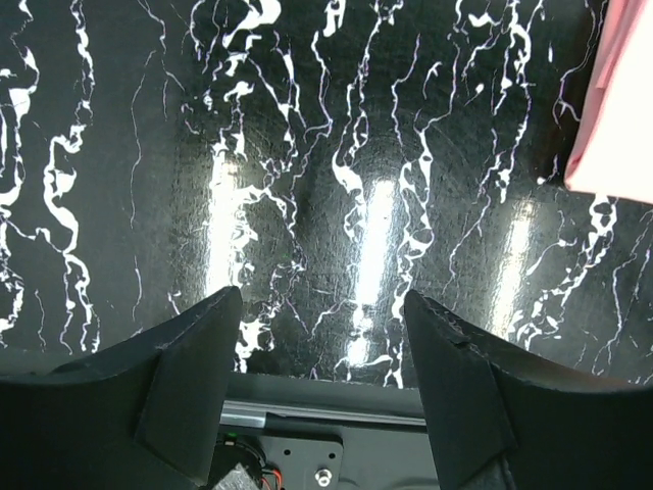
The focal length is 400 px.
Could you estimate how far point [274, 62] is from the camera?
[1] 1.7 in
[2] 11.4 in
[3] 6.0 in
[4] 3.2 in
2
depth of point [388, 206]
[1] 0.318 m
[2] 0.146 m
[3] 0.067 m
1
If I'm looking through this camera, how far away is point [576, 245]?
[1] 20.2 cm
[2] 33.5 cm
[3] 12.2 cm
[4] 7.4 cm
2
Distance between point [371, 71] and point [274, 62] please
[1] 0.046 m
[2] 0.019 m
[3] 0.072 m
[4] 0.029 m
3
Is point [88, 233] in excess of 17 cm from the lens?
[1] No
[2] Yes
2
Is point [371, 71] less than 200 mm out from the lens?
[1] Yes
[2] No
2
